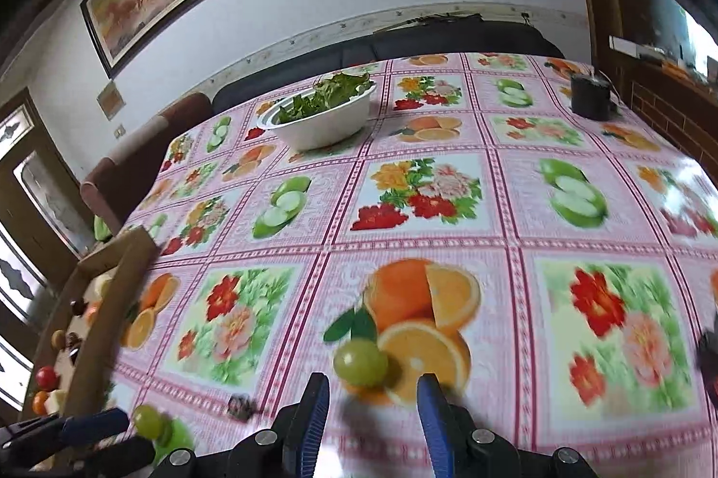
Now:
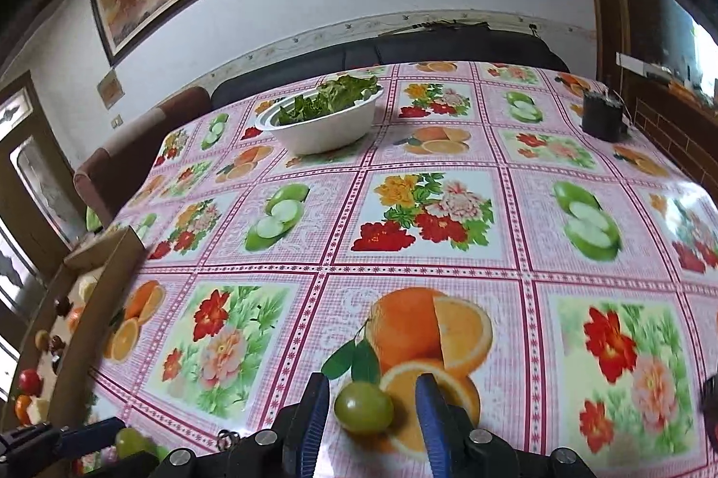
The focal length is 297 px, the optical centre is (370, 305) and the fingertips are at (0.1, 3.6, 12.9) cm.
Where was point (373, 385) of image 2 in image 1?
[370, 343]
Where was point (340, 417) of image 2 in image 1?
[340, 374]
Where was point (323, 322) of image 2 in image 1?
[326, 294]
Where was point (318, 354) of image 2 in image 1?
[321, 322]
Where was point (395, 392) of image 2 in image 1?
[391, 352]
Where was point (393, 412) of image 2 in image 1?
[388, 366]
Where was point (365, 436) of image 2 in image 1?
[363, 390]
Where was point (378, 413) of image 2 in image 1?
[374, 366]
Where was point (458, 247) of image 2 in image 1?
[448, 221]
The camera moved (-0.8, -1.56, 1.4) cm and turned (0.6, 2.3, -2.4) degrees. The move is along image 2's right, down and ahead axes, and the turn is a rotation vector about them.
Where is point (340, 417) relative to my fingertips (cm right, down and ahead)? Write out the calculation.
Same point in image 1: (340, 374)
Lens distortion: too large to triangulate
Depth ≈ 11.8 cm
Right of the camera ≈ -1.2 cm
Down from the camera ≈ 4.7 cm
Offset = (right, down, depth) - fingertips = (-1.2, 4.7, 11.8) - (0.1, 3.6, 12.9) = (-1.3, 1.1, -1.1) cm
Would closing now pinch that exact spot? yes
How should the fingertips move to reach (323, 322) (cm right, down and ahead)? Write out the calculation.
Same point in image 1: (326, 294)
Lens distortion: small
Corrected for the turn = (326, 294) rotated by (-0.6, -2.3, 2.4) degrees = (314, 295)
Parallax in y = 295 - 322 = -27 px
Pixels from centre = 295 - 305 = -10 px
Depth = (focal length · move down - pixels from centre · move ahead) / parallax = (297 · (-1.56) - (-10) · 1.4) / (-27) = (-463.32 - (-14)) / (-27) = -449.32 / (-27) = 16.6 cm
Right of the camera = (x - centre x) · depth / focal length = (323 - 370) · 16.6 / 297 = -2.6 cm
Down from the camera = (y - centre y) · depth / focal length = (322 - 305) · 16.6 / 297 = 1.0 cm
Offset = (right, down, depth) - fingertips = (-2.6, 1.0, 16.6) - (0.1, 3.6, 12.9) = (-2.7, -2.6, 3.7) cm
Would closing now pinch that exact spot? no
